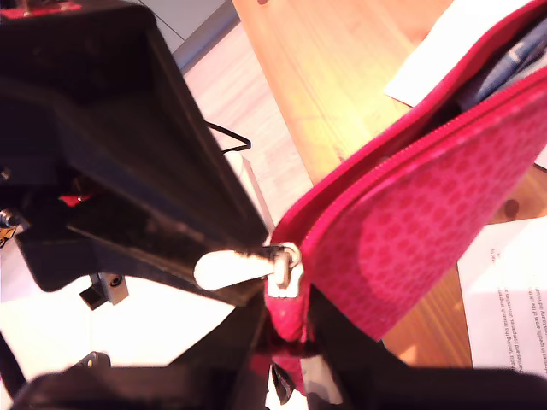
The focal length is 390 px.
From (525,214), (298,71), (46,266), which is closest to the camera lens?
(46,266)

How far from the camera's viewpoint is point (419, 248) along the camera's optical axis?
14.6 centimetres

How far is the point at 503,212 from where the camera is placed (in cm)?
32.8

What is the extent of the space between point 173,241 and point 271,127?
172.1 centimetres

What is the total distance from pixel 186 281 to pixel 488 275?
0.285 meters

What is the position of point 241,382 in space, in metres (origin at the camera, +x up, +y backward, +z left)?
(-0.034, -0.076, 0.007)

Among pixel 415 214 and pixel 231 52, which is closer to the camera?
pixel 415 214

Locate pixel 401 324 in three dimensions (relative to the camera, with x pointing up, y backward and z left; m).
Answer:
(-0.103, -0.343, -0.108)

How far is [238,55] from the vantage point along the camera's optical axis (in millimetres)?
2177

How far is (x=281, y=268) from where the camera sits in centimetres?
9.6

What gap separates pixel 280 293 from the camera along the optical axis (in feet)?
0.321

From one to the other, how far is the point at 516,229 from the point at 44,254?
331 millimetres

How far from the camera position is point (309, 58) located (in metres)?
0.556

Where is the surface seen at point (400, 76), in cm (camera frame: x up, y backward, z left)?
(15.0, -44.7, -13.9)

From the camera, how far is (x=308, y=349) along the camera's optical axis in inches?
3.94

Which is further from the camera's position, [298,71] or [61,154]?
[298,71]

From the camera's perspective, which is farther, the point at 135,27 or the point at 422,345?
the point at 422,345

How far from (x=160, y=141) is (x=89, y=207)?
46mm

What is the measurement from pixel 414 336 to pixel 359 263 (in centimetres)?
23.6

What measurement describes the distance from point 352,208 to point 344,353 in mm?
45

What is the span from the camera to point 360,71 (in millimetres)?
487

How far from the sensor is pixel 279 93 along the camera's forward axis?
1.866 feet

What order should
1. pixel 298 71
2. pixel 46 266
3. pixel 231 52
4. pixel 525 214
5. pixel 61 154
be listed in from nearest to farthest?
1. pixel 61 154
2. pixel 46 266
3. pixel 525 214
4. pixel 298 71
5. pixel 231 52
